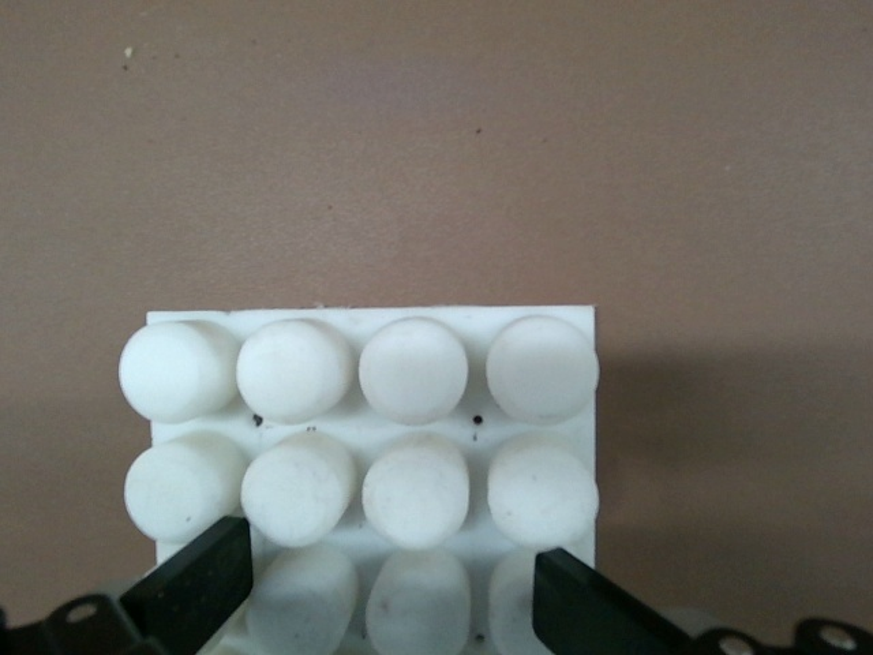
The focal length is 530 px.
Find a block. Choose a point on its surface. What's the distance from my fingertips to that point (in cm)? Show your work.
Where the fingertips would meet: at (405, 521), depth ≈ 16.4 cm
Block: at (401, 450), depth ≈ 12.4 cm
Ahead = object depth - fingertip depth = 12.4 - 16.4 = -4.0 cm
Right of the fingertips ≈ 0.2 cm
Down from the fingertips ≈ -3.1 cm
Straight-line distance = sqrt(ahead^2 + right^2 + down^2) = sqrt((-4.0)^2 + 0.2^2 + (-3.1)^2) = 5.1 cm
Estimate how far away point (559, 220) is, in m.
0.149
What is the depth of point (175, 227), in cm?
15.9
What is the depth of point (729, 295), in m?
0.146
